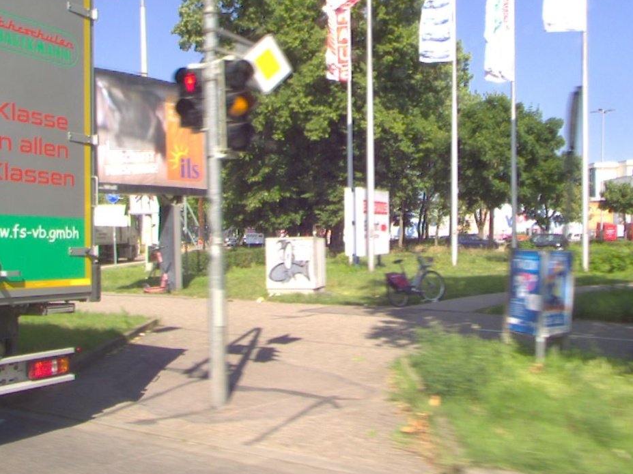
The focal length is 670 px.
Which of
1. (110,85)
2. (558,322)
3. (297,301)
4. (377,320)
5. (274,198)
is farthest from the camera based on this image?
(274,198)

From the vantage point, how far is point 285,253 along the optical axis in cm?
1512

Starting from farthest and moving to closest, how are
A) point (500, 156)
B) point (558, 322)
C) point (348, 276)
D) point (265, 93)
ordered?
point (500, 156) > point (348, 276) > point (558, 322) > point (265, 93)

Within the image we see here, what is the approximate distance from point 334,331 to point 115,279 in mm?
5259

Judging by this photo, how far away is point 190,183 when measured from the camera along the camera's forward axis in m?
18.3

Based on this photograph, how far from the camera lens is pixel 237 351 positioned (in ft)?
29.0

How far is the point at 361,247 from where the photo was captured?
20283 millimetres

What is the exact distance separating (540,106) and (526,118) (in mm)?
975

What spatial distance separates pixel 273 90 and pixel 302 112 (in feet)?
115

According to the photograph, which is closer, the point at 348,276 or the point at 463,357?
the point at 463,357

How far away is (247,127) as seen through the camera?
6141 millimetres

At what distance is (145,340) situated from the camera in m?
9.70

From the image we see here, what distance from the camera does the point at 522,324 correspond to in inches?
280

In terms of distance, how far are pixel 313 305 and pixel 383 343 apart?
4421 mm

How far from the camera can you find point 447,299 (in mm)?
14255

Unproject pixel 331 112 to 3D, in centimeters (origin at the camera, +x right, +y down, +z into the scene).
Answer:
(91, -714, 4026)

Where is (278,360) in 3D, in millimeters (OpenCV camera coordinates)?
(-467, 1473, 8287)

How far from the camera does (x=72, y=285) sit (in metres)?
5.03

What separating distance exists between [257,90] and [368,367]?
3227 mm

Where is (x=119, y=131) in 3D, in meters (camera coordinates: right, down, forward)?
(-1.58, -0.81, 5.42)

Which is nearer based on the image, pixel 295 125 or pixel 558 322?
pixel 558 322

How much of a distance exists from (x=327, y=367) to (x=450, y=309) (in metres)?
5.28

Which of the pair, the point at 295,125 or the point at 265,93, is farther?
the point at 295,125
